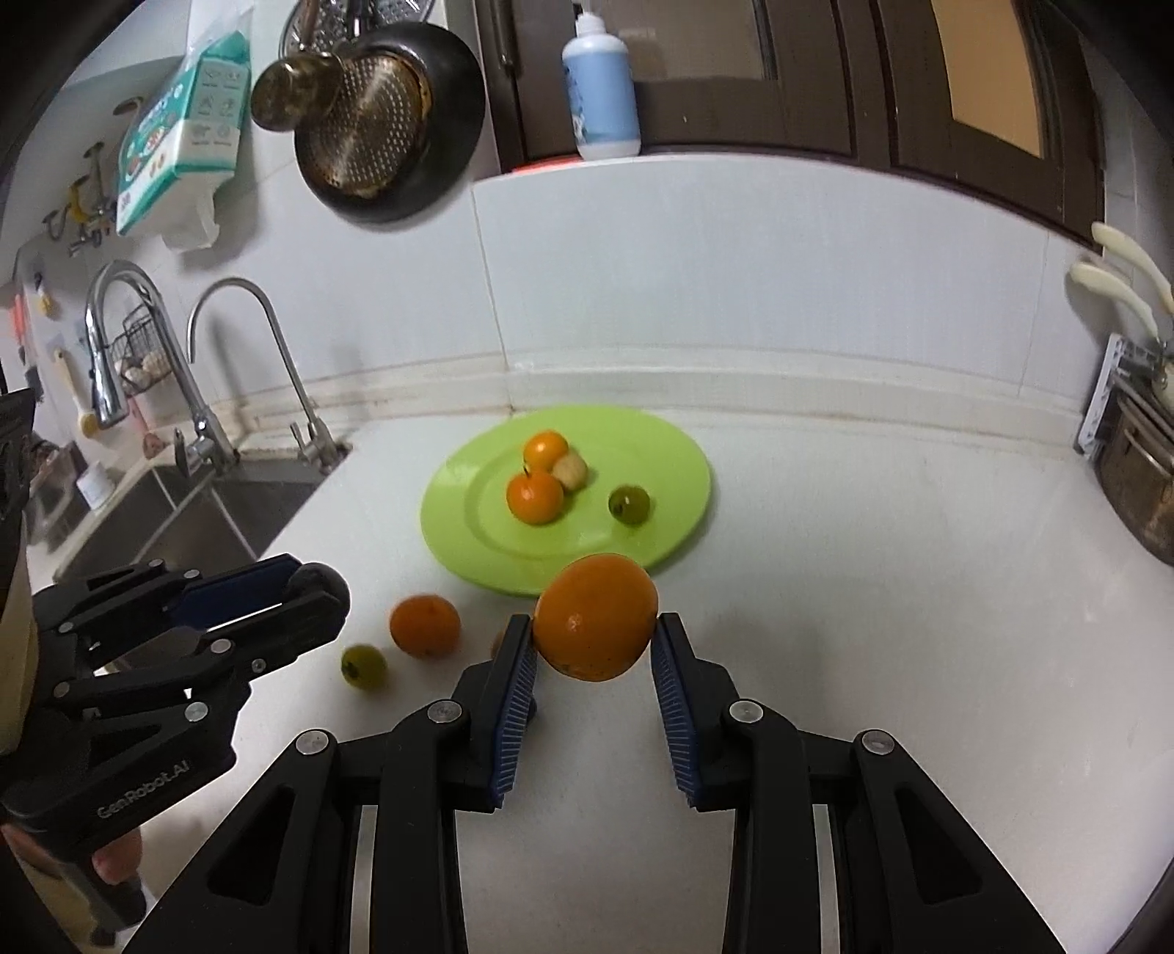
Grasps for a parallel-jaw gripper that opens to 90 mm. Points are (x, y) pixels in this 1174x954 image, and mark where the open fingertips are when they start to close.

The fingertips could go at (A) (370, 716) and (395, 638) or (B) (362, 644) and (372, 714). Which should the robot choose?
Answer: B

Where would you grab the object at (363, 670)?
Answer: [[352, 726], [388, 629]]

